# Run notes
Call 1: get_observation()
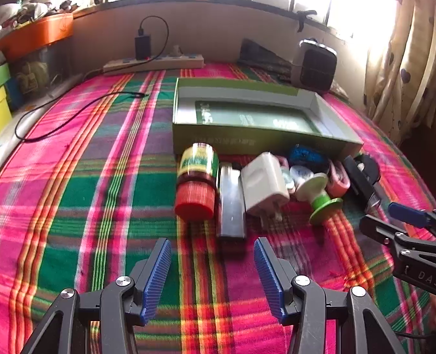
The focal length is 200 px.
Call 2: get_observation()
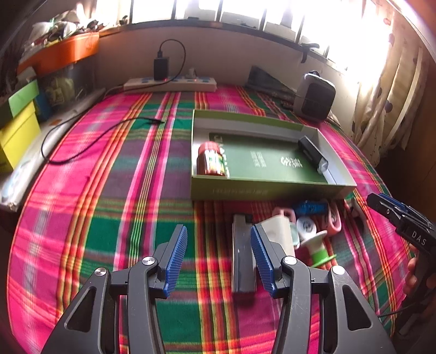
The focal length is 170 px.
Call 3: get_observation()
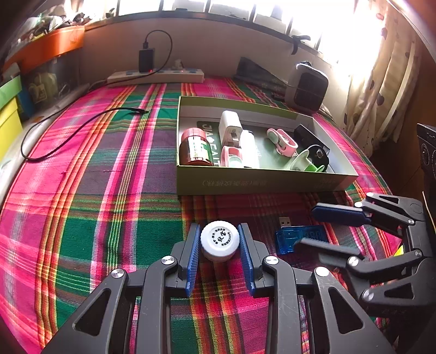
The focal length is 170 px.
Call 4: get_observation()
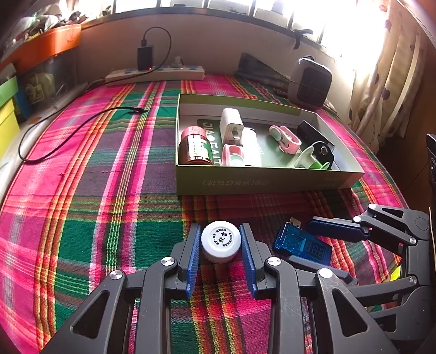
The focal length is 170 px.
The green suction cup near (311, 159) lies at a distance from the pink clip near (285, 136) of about 5.3 centimeters.
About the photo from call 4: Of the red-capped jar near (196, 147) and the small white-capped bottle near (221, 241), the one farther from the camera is the red-capped jar.
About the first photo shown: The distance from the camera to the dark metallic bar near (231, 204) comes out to 14.6 centimeters.
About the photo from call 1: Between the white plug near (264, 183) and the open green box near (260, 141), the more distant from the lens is the open green box.
